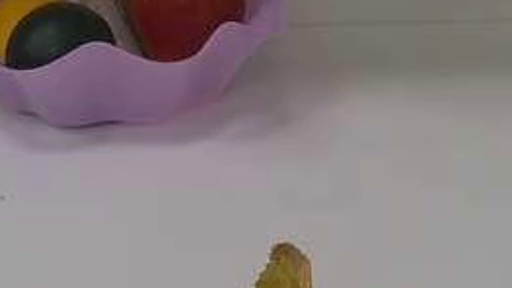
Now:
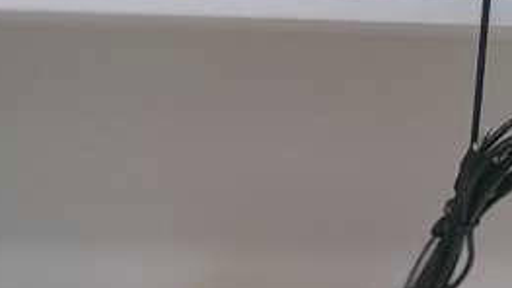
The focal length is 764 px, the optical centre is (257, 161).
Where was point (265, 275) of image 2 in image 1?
out of view
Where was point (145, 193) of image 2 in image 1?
out of view
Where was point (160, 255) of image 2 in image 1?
out of view
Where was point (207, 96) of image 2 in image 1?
out of view
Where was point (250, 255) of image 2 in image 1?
out of view
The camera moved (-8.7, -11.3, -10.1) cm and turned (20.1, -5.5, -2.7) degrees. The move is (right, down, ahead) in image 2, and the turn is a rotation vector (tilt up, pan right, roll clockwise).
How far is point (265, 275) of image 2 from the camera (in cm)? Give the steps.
Same point in image 1: out of view, so can't triangulate
Depth by eye ≈ 67.3 cm
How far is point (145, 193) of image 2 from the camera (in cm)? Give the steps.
Same point in image 1: out of view, so can't triangulate
Depth by eye ≈ 66.3 cm
